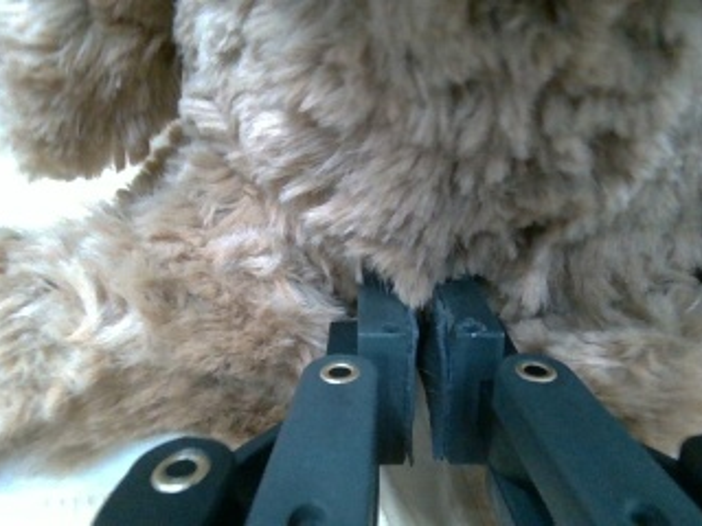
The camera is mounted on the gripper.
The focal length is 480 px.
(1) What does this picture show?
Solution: It shows a close-up of a fluffy light brown plush toy with a dark robot gripper up against its fur.
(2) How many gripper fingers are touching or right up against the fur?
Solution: Two
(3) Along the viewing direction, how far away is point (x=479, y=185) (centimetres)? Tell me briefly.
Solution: Roughly 8.2 centimeters from the viewpoint.
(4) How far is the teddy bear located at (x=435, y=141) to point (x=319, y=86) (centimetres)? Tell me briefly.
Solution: Straight line: 2.2 centimeters.
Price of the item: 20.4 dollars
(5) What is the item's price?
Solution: 20.4 dollars
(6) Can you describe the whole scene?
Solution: A shaggy tan and brown plush toy fills most of the view, resting on a pale surface. A dark gripper reaches in from the bottom, with its two fingers close together against the fur. Bright light comes in at the left side.
